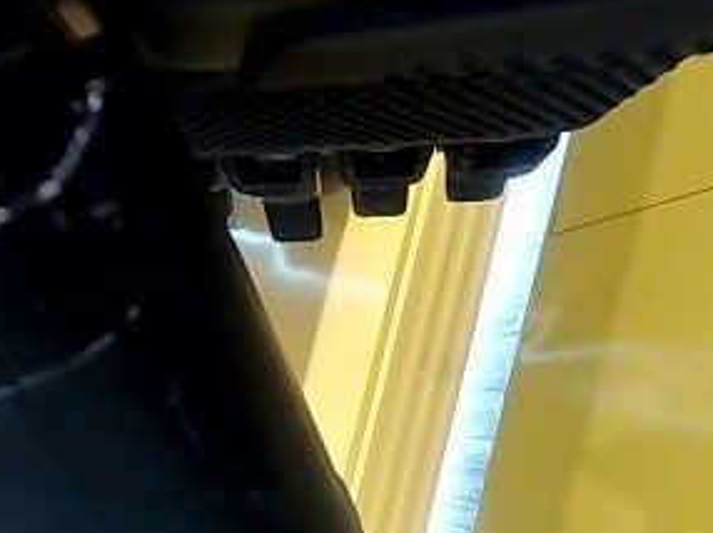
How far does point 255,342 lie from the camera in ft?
0.233

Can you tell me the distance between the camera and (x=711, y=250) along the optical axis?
0.751 metres

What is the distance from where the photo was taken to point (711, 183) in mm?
784

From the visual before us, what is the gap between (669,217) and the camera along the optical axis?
0.816 metres

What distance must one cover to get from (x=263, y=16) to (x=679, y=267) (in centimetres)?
78.5

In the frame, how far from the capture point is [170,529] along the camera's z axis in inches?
2.58

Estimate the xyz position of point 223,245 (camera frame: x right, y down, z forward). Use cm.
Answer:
(-1.2, -0.2, 7.0)

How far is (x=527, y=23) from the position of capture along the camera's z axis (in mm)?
61

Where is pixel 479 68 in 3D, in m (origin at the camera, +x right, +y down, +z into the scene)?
(0.010, -0.016, 0.066)

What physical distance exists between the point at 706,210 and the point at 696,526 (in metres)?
0.307

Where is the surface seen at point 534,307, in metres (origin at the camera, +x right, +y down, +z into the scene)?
(0.217, 0.052, 0.950)

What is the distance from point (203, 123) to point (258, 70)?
11mm

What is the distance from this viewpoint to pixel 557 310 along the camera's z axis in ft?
3.001

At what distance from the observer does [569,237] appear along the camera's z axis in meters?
0.944

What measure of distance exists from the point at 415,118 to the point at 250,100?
0.053ft

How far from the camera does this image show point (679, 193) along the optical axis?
0.815 meters

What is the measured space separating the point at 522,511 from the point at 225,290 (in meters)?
0.831

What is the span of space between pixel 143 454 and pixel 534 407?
2.817ft
